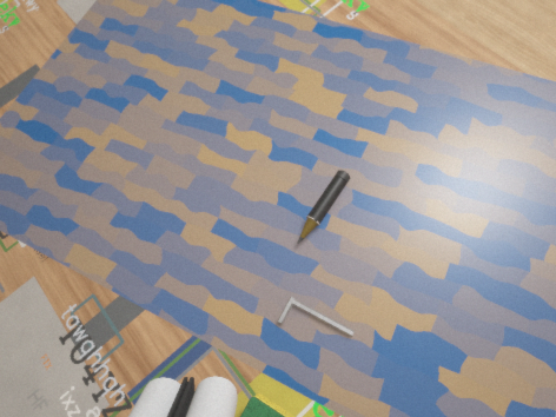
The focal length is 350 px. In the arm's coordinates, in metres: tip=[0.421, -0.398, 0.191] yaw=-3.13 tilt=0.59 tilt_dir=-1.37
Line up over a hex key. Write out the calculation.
Hex key: at (315, 315)
Where the gripper would land: (284, 366)
Gap right in the image ≈ 0.029 m
Gap up in the image ≈ 0.043 m
Image right, in the arm's axes = (cos(yaw), sin(yaw)) = (cos(-3.13), sin(-3.13)) = (-1.000, -0.012)
Image up, in the arm's axes = (-sin(yaw), cos(yaw)) = (0.012, -1.000)
Move = gap right × image right + gap up × image up = 0.029 × (-1.000, -0.012) + 0.043 × (0.012, -1.000) = (-0.028, -0.043) m
Goal = tip + move = (0.421, -0.398) + (-0.028, -0.043) = (0.393, -0.441) m
Distance to move = √((-0.028)² + (-0.043)²) = 0.051 m
Lined up before the move (within 0.02 m)? 0.051 ≥ 0.02, so no
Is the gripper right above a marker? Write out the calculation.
Marker: at (324, 203)
Where the gripper would land: (284, 366)
Gap right in the image ≈ 0.042 m
Gap up in the image ≈ 0.149 m
Image right, in the arm's axes = (cos(yaw), sin(yaw)) = (cos(-3.13), sin(-3.13)) = (-1.000, -0.012)
Image up, in the arm's axes = (-sin(yaw), cos(yaw)) = (0.012, -1.000)
Move = gap right × image right + gap up × image up = 0.042 × (-1.000, -0.012) + 0.149 × (0.012, -1.000) = (-0.040, -0.150) m
Goal = tip + move = (0.421, -0.398) + (-0.040, -0.150) = (0.381, -0.548) m
Distance to move = √((-0.040)² + (-0.150)²) = 0.155 m
Lined up (within 0.02 m)? 0.155 ≥ 0.02, so no
